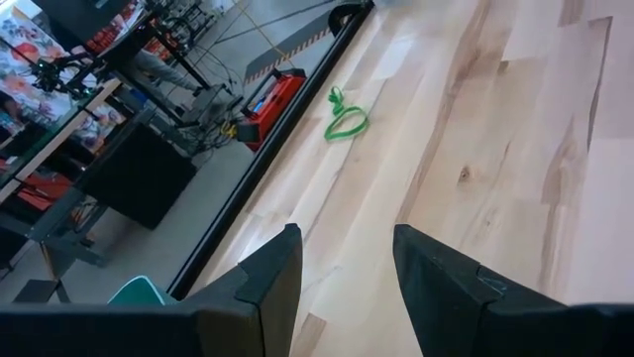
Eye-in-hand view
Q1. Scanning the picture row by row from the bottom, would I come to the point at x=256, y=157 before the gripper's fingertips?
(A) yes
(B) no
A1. B

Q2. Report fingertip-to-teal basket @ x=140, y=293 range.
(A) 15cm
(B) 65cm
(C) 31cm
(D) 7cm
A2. C

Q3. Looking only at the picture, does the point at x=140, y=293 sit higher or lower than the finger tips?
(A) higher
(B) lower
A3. B

